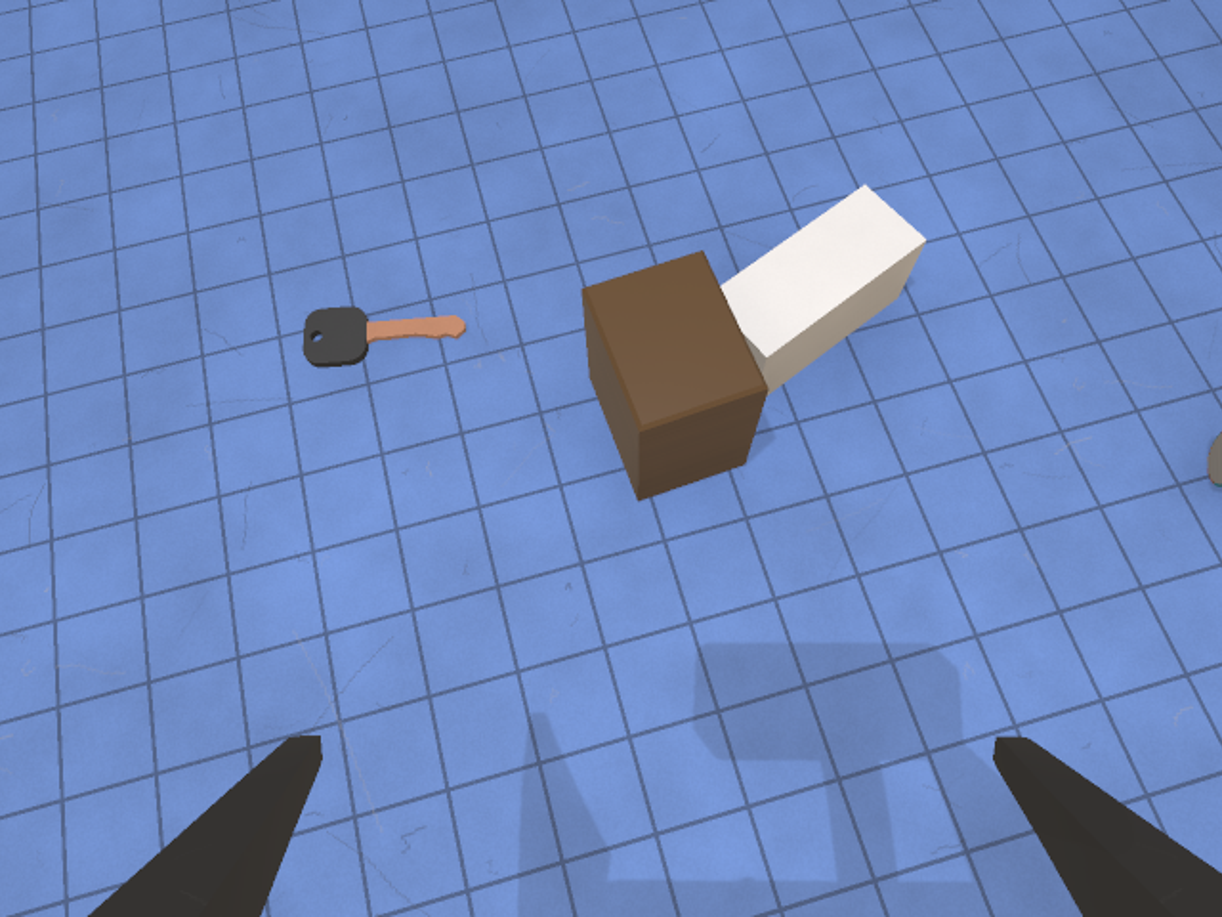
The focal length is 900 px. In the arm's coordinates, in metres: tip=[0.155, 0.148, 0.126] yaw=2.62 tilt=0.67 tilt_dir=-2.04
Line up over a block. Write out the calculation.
Block: pixel (673, 373)
Spot straight below the gripper: (646, 784)
Error right in the picture: about 0.008 m
Error up in the picture: about 0.099 m
Picture right, in the arm's axes = (cos(yaw), sin(yaw)) = (cos(2.62), sin(2.62)) = (-0.867, 0.498)
Picture up, in the arm's axes = (-sin(yaw), cos(yaw)) = (-0.498, -0.867)
Move = error right * picture right + error up * picture up = 0.008 * (-0.867, 0.498) + 0.099 * (-0.498, -0.867) = (-0.056, -0.082) m
Goal = tip + move = (0.155, 0.148) + (-0.056, -0.082) = (0.099, 0.066) m
Length of the move = sqrt((-0.056)^2 + (-0.082)^2) = 0.099 m
Lined up to begin with (within 0.02 m)? 0.099 >= 0.02, so no
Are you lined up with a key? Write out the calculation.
Key: pixel (356, 333)
Spot straight below the gripper: (646, 784)
Error right in the picture: about -0.096 m
Error up in the picture: about 0.142 m
Picture right, in the arm's axes = (cos(yaw), sin(yaw)) = (cos(2.62), sin(2.62)) = (-0.867, 0.498)
Picture up, in the arm's axes = (-sin(yaw), cos(yaw)) = (-0.498, -0.867)
Move = error right * picture right + error up * picture up = -0.096 * (-0.867, 0.498) + 0.142 * (-0.498, -0.867) = (0.013, -0.171) m
Goal = tip + move = (0.155, 0.148) + (0.013, -0.171) = (0.168, -0.023) m
Length of the move = sqrt(0.013^2 + (-0.171)^2) = 0.171 m
Lined up (within 0.02 m)? 0.171 >= 0.02, so no
